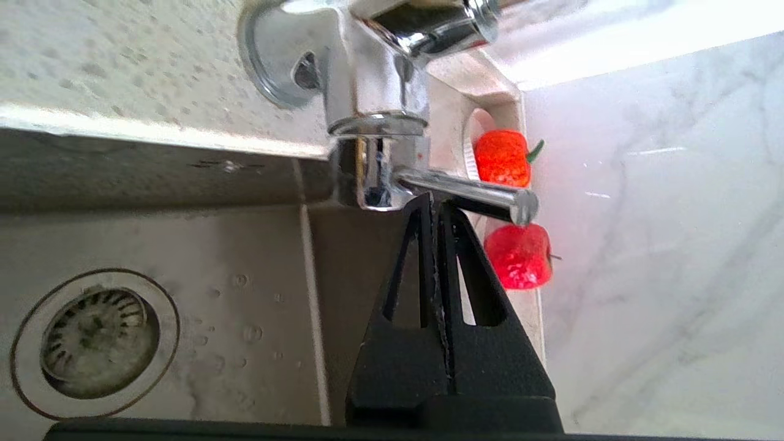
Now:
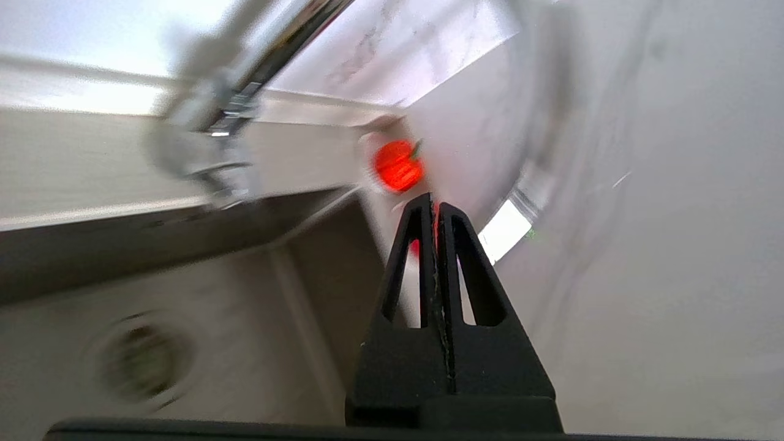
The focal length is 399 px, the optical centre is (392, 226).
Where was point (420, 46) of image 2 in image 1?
[628, 19]
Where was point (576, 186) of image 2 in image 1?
[725, 262]
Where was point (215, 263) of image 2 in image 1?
[235, 220]
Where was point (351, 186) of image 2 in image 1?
[450, 174]
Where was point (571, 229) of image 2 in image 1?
[695, 310]
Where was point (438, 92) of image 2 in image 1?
[575, 86]
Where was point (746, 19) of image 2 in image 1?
out of view
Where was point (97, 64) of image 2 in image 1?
out of view
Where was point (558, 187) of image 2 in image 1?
[699, 255]
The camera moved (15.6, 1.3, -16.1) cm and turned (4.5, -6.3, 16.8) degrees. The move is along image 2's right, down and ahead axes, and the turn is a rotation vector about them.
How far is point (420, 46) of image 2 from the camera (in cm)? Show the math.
Same point in image 1: (628, 19)
Lens distortion: small
Corrected for the turn = (628, 19) rotated by (-4.5, 6.3, -16.8) degrees = (609, -21)
Shift in x = 609 - 420 = 189 px
Pixels from centre = 609 - 392 = 217 px
Depth = (focal length * move right - pixels from centre * move ahead) / shift = (399 * 15.6 - 217 * (-16.1)) / 189 = (6224.4 - (-3493.7)) / 189 = 9718.1 / 189 = 51.4 cm
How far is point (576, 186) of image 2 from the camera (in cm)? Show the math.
Same point in image 1: (725, 262)
Lens distortion: small
Corrected for the turn = (725, 262) rotated by (-4.5, 6.3, -16.8) degrees = (807, 183)
Shift in x = 807 - 576 = 231 px
Pixels from centre = 807 - 392 = 415 px
Depth = (focal length * move right - pixels from centre * move ahead) / shift = (399 * 15.6 - 415 * (-16.1)) / 231 = (6224.4 - (-6681.5)) / 231 = 12905.9 / 231 = 55.9 cm
